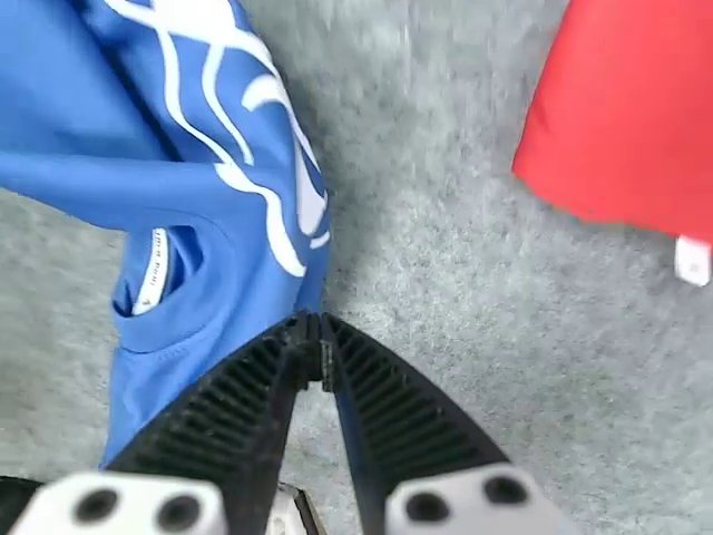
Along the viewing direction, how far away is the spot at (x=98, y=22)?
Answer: 7.0 in
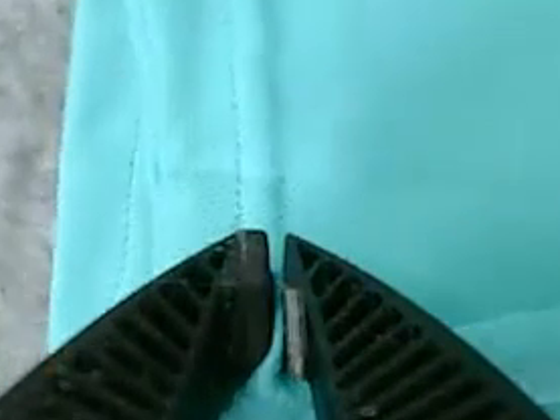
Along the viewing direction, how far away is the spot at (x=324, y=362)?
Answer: 4.1 in
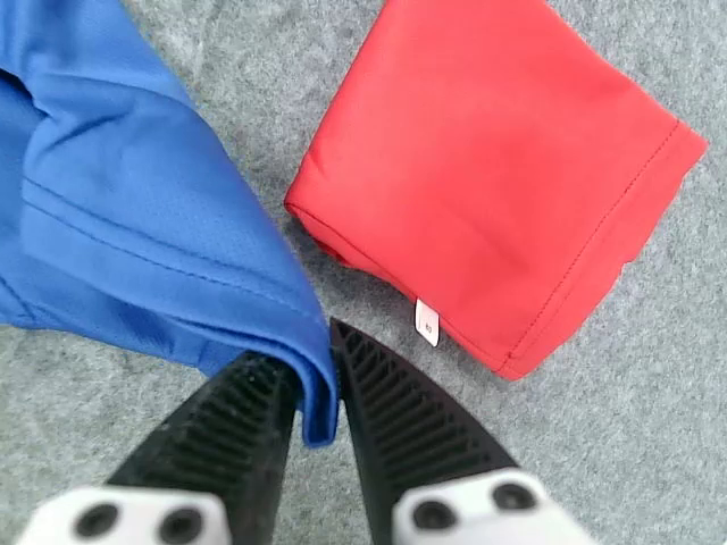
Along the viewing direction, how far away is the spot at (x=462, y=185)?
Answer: 8.3 in
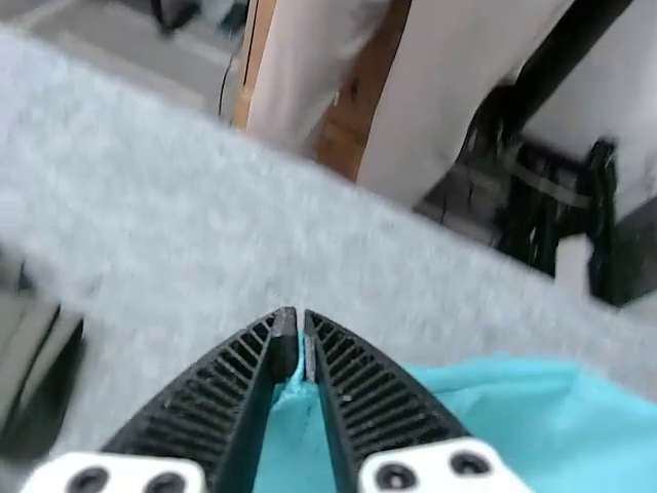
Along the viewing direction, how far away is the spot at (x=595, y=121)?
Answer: 43.8 in
